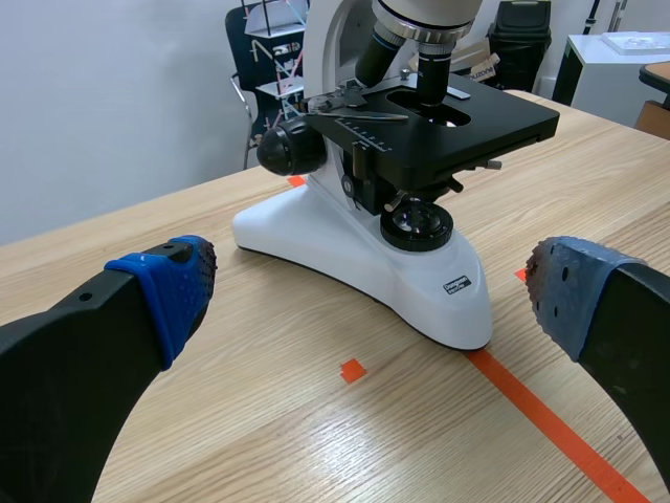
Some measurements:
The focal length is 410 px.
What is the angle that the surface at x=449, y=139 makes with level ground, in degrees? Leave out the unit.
2

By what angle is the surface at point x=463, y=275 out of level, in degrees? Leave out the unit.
24

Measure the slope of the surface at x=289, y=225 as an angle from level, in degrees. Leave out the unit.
28

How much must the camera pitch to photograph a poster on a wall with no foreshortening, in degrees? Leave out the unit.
39

